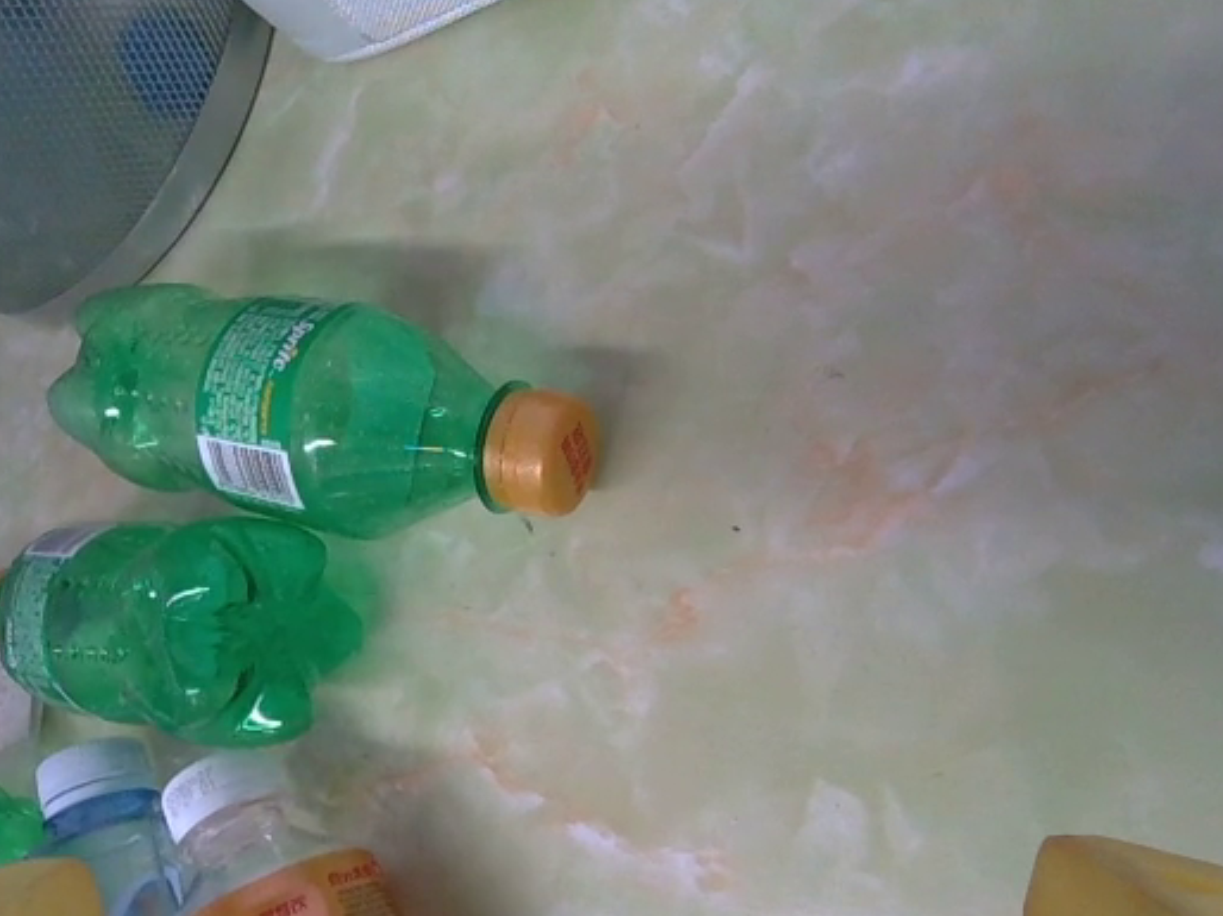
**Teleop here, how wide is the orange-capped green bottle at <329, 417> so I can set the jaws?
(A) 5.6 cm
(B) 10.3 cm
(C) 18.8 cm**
A

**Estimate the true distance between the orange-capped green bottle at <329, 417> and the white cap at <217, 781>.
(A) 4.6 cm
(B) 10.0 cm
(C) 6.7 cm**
B

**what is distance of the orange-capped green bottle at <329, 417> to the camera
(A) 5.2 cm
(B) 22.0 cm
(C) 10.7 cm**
B

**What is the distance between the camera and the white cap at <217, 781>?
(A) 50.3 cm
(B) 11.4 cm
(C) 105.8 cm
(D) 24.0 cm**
D

